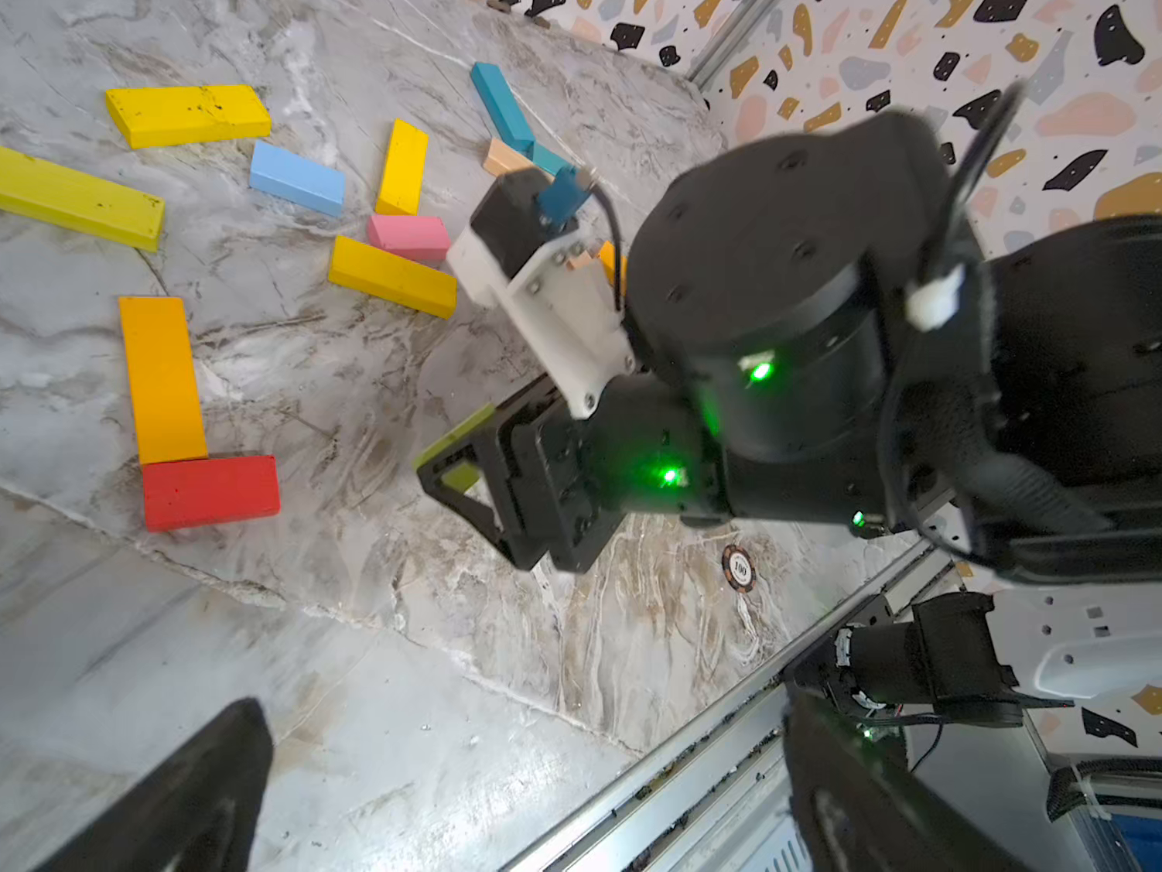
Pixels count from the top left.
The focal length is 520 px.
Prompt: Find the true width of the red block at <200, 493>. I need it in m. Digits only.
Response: 0.032

